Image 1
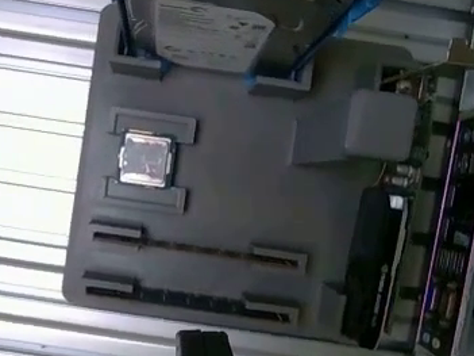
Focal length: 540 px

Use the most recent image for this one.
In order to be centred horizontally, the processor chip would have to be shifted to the right.
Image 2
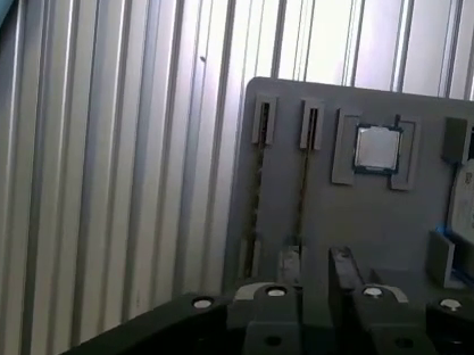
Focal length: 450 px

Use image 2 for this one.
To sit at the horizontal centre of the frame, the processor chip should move left.
